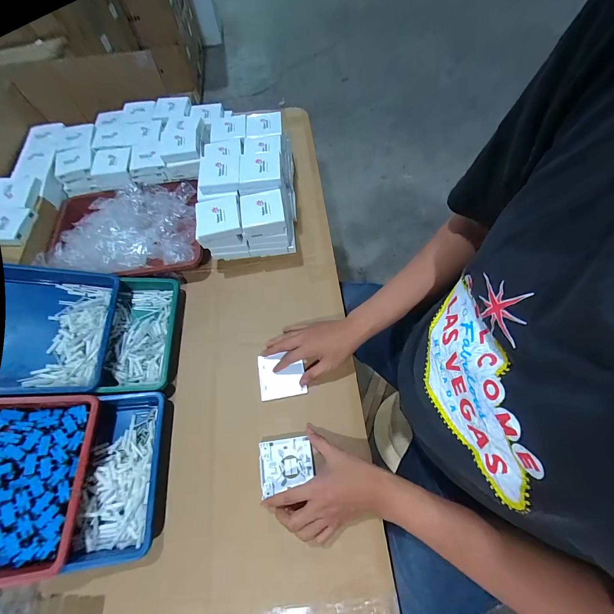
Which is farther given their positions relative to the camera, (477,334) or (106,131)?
(106,131)

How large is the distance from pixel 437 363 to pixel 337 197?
1.368 m

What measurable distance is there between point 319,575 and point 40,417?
0.499m

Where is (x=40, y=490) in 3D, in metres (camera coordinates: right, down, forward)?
(-0.391, 0.268, 0.428)

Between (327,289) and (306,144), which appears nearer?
(327,289)

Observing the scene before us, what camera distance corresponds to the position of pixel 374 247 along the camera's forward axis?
1.681 meters

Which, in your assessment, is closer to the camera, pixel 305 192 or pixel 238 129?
pixel 238 129

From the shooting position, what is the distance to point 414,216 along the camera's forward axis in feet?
5.749

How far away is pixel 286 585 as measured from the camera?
437 millimetres

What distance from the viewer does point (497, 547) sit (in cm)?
32.3

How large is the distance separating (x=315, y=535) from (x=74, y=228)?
759 mm

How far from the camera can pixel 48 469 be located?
0.441 meters

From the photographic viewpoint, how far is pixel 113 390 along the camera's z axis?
0.502 meters

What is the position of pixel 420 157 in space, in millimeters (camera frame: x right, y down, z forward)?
(679, -897, 1754)

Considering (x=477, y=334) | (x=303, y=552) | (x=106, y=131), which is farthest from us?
(x=106, y=131)

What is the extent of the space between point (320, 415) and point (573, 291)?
0.493 m

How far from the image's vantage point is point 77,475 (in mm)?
451

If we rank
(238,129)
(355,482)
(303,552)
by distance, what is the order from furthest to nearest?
1. (238,129)
2. (303,552)
3. (355,482)

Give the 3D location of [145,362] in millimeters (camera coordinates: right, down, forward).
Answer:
(-307, 106, 556)

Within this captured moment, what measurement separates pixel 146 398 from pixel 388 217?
1.561 meters

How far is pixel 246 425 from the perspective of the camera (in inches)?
23.25

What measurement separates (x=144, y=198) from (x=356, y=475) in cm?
71.4

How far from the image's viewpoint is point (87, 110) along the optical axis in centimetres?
82.0
